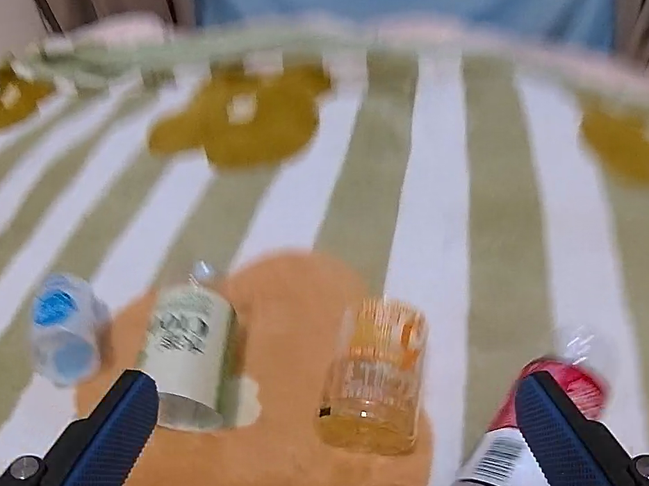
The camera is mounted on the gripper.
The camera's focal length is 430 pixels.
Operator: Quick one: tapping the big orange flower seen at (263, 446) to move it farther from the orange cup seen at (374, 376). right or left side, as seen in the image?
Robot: right
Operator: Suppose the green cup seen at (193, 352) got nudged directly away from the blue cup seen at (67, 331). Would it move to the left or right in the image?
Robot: right
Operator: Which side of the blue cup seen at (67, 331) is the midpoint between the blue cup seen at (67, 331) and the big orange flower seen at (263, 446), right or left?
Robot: right
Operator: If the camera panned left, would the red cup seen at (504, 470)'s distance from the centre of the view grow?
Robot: yes
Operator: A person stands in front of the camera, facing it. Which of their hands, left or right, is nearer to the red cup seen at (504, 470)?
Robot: left
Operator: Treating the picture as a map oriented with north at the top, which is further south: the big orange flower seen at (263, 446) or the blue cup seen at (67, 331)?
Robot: the big orange flower
